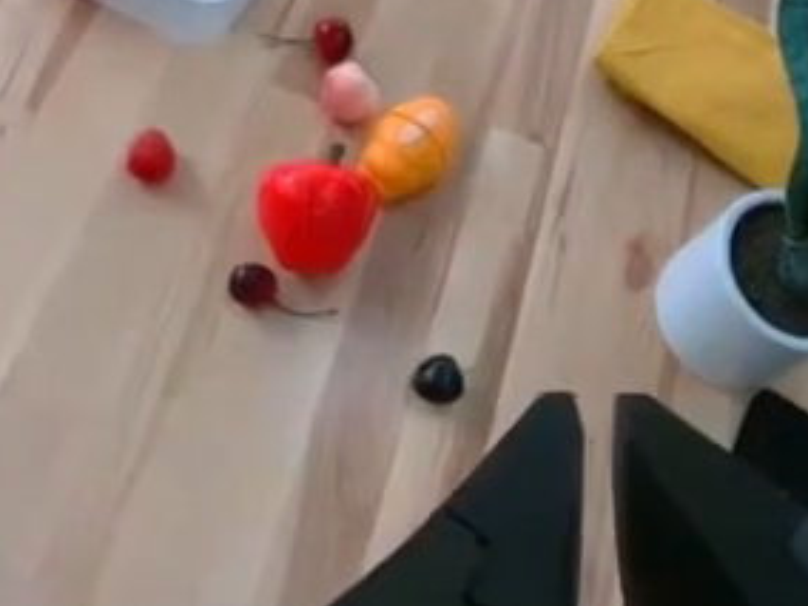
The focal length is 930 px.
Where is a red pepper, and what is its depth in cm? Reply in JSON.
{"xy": [314, 197], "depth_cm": 44.1}
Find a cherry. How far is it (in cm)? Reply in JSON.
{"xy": [251, 277], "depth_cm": 44.5}
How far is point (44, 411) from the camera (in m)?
0.403
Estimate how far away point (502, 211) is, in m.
0.528
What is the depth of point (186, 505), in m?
0.408
